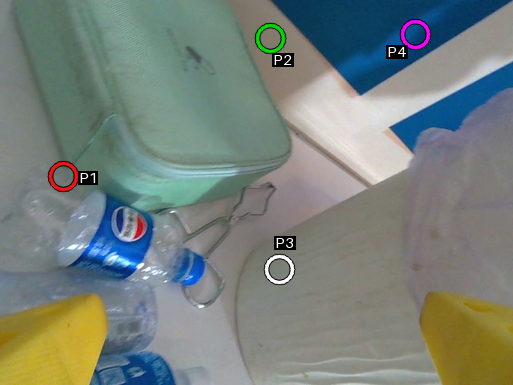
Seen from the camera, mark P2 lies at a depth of 482 mm.
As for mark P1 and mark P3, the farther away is mark P3.
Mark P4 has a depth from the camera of 488 mm.
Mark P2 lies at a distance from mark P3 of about 354 mm.
